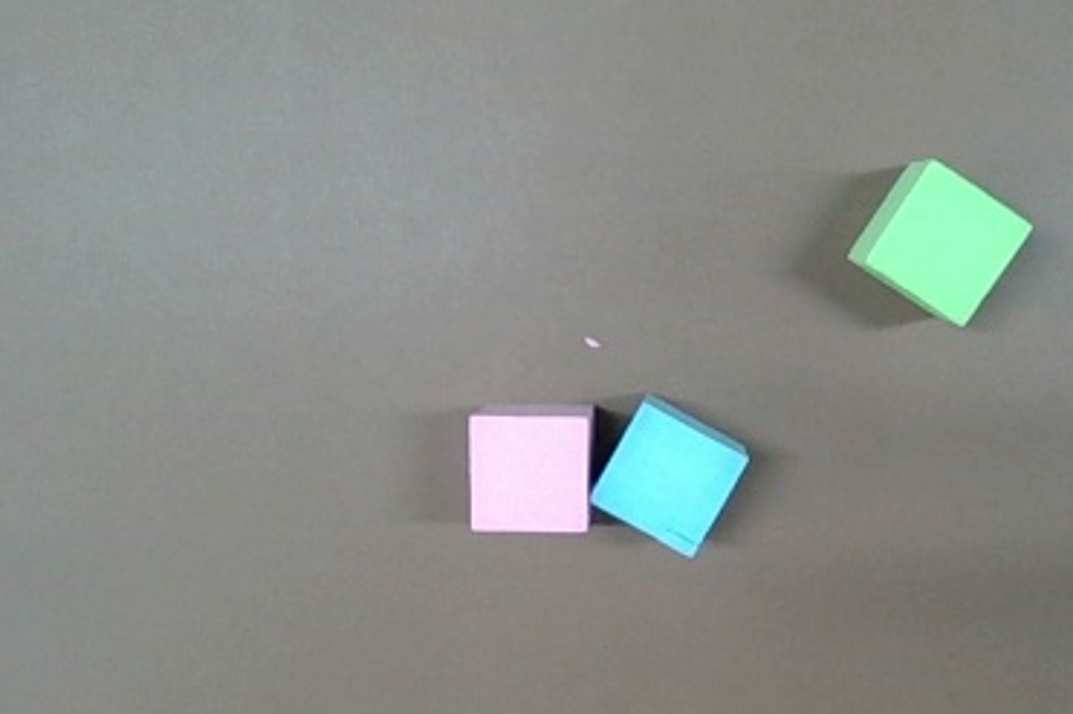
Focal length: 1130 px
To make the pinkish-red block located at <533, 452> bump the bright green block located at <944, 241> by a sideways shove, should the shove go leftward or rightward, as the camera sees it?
Rightward.
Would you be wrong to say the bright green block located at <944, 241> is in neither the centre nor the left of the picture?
No.
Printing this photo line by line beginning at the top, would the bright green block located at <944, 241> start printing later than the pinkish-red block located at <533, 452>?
No.
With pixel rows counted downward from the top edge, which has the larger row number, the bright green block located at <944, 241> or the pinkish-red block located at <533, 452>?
The pinkish-red block.
